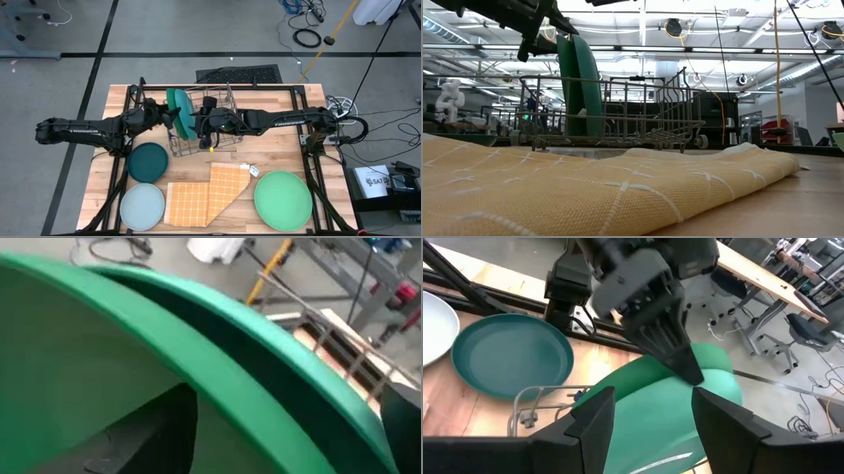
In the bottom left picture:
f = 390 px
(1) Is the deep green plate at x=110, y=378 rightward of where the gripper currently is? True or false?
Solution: False
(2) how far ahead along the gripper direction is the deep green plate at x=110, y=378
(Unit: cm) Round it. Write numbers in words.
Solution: Three centimetres
